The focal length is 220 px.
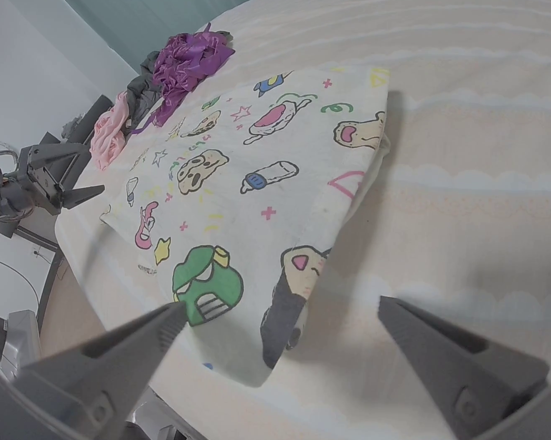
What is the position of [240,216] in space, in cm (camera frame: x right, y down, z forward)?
(-1.9, -0.2, 12.0)

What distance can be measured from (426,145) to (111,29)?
264.2cm

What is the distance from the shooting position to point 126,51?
149.6 centimetres

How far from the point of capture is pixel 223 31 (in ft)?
1.595

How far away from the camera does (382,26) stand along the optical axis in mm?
204

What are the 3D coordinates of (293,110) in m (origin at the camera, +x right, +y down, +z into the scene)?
(0.014, -0.083, 0.151)

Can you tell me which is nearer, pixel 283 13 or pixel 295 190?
pixel 295 190

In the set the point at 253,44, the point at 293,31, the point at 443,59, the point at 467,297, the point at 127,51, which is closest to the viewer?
the point at 467,297

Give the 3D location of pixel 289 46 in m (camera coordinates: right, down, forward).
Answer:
(0.023, -0.283, 0.286)

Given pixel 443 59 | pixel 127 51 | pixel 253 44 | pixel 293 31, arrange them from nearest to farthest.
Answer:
pixel 443 59, pixel 293 31, pixel 253 44, pixel 127 51

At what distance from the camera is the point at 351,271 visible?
0.123 m

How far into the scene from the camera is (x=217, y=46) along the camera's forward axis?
0.401 m

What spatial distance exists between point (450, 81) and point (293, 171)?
0.554 feet

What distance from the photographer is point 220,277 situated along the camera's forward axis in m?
0.109

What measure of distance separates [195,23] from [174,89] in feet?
4.883

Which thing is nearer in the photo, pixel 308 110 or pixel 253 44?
pixel 308 110

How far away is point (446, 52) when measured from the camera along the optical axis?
0.143m

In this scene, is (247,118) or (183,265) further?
(247,118)

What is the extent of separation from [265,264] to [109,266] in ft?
0.908

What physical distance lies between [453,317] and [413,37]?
0.931ft

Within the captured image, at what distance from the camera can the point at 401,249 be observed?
0.376 ft

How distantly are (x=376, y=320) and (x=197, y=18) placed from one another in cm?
199.1

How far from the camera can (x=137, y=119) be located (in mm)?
519
